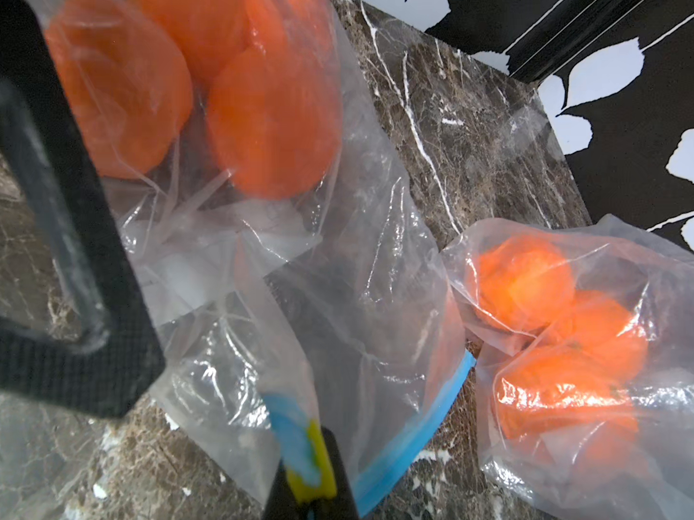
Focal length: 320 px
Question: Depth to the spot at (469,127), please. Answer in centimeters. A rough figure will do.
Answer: 40

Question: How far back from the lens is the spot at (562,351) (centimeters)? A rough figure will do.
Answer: 25

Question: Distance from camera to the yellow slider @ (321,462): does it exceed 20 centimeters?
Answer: Nope

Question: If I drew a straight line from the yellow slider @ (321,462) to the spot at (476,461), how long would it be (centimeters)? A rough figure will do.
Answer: 20

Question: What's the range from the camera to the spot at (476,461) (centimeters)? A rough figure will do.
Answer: 24

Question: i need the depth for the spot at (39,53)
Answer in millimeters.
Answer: 54

